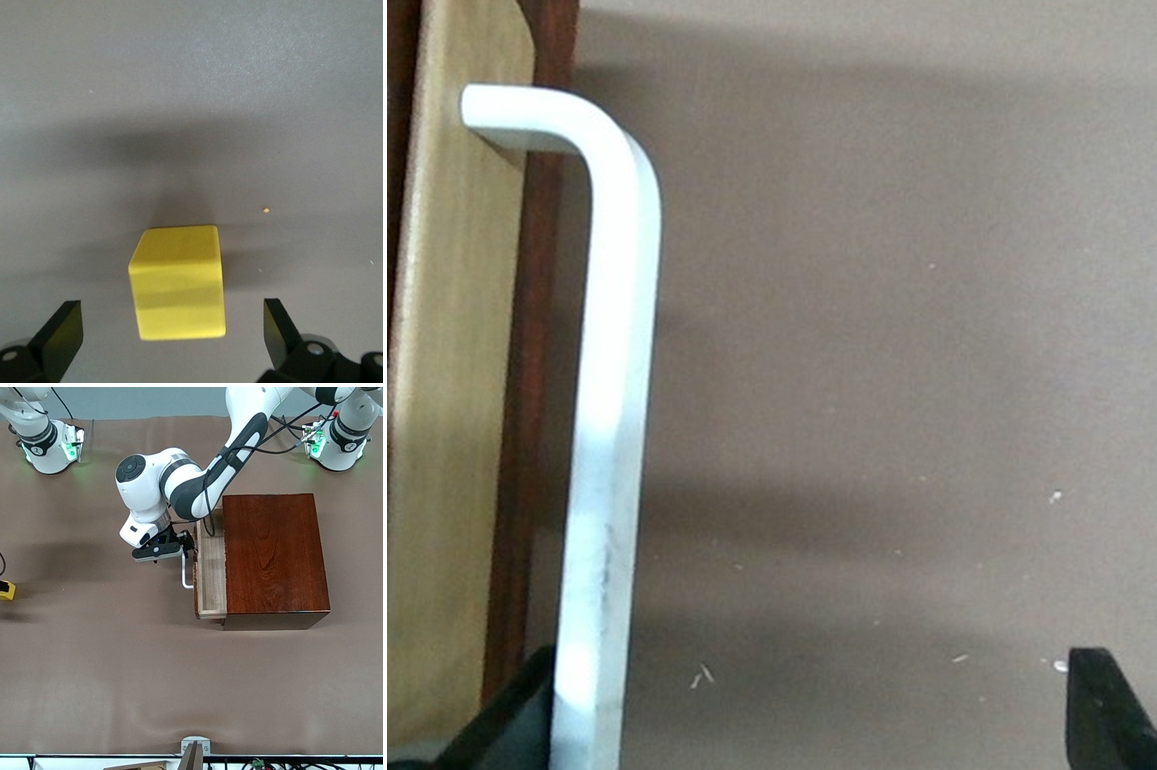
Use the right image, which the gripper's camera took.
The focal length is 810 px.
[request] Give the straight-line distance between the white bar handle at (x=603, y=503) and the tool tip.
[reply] roughly 2.6 inches
